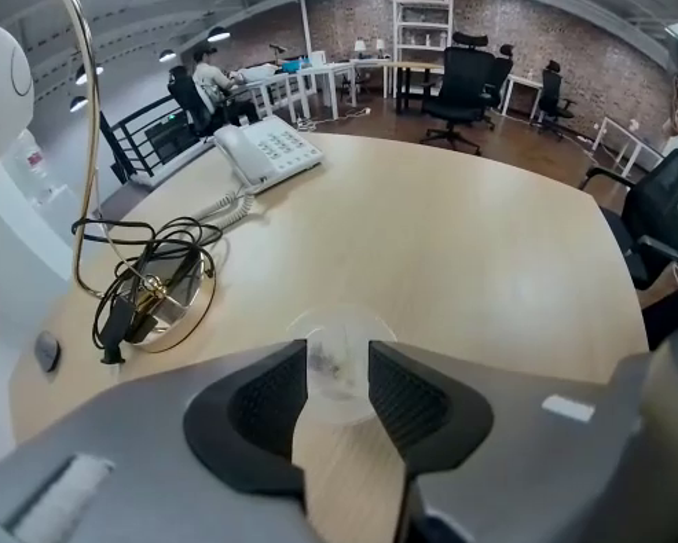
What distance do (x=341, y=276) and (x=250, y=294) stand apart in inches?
4.09

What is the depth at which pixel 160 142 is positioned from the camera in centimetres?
193.9

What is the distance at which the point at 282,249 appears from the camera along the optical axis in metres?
0.256

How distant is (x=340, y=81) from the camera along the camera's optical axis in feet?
10.259

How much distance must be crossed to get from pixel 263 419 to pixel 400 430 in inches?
2.25

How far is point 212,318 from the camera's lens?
0.209 meters

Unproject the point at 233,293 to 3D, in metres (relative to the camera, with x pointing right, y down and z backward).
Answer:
(-0.122, 0.027, -0.225)

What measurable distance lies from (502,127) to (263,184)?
4.027 metres

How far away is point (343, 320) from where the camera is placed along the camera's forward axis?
0.655 ft

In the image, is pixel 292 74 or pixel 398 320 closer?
pixel 398 320

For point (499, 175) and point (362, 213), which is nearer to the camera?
point (362, 213)

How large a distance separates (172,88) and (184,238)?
8.332 ft

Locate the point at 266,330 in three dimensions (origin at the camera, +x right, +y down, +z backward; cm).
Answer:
(-7.2, 6.0, -19.9)

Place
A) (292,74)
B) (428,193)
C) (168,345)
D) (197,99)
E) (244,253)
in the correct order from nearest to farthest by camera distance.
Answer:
(168,345) < (244,253) < (428,193) < (197,99) < (292,74)

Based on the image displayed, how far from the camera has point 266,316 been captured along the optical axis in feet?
0.681

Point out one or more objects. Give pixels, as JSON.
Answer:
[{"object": "clear plastic cup", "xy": [339, 333]}]

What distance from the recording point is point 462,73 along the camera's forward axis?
129.1 cm

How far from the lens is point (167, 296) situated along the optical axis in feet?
0.688
